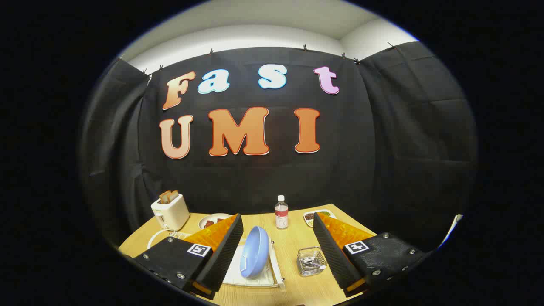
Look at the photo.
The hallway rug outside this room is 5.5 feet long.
Range to pixel <230, 213>? -> approx. 0.770 m
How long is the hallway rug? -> The hallway rug is 5.5 feet long.
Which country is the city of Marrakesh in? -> Marrakesh is in Morocco.
The food dish @ <309, 217> or the white toaster @ <171, 211>, which one's closer? -> the white toaster
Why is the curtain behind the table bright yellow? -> It isn't yellow; the curtain is black.
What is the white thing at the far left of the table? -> A toaster with bread in it
Give the 3D distance separating pixel <169, 124> and pixel <361, 183>. -> approx. 1.339 m
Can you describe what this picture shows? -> A fisheye view shows two gripper fingers reaching over a wooden table with several items on it, in front of a dark backdrop decorated with big colourful letters.
Measure how far the white toaster @ <171, 211> and the food dish @ <309, 217> are from each other. -> approx. 0.641 m
